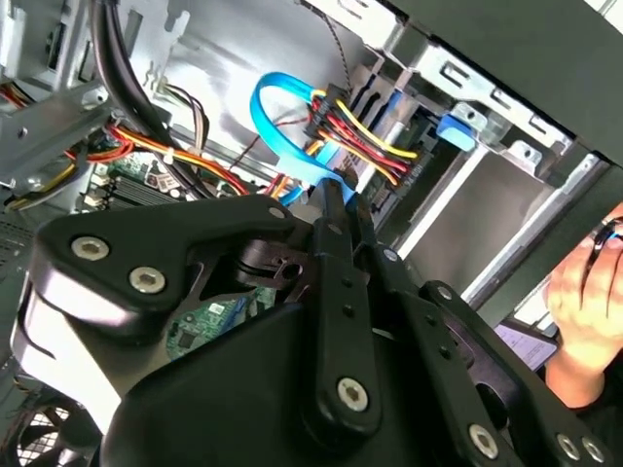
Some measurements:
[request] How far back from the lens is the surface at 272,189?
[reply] As far as I can tell, the surface at 272,189 is 10.6 in from the camera.
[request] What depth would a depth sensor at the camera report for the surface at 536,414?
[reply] The camera's distance to the surface at 536,414 comes out to 3.3 in.
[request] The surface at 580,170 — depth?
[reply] From the lens, the surface at 580,170 is about 6.8 in away.
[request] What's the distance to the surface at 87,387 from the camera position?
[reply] From the lens, the surface at 87,387 is about 2.7 in away.
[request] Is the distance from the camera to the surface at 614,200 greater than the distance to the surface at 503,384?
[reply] yes
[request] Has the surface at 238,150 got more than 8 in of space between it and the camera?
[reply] yes
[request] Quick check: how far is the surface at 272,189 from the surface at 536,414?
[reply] As the crow flies, the surface at 272,189 to the surface at 536,414 is 8.4 in.
